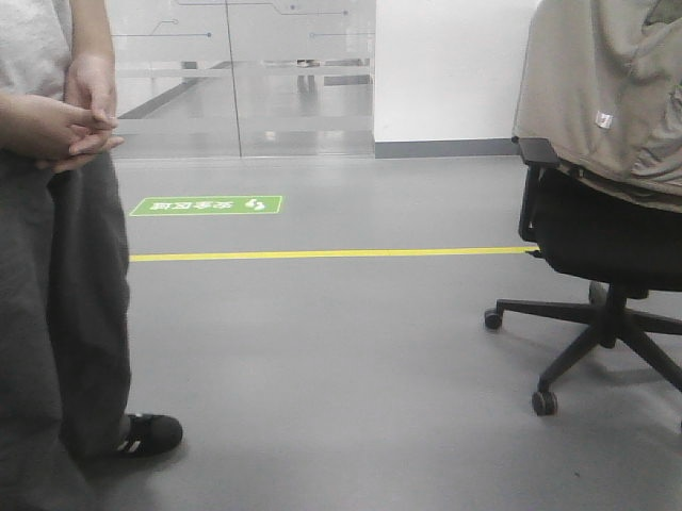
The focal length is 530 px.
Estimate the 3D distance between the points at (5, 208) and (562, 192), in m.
1.394
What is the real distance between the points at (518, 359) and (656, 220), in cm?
52.9
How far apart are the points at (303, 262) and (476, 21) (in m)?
2.108
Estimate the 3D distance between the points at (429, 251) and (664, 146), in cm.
100.4
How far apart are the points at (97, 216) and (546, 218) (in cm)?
103.0
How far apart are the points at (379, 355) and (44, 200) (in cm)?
112.1
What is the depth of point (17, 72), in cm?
60.3
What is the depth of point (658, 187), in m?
1.389
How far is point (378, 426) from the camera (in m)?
1.321
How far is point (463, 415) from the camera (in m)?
1.344
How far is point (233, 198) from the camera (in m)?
2.892
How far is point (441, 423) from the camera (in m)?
1.328
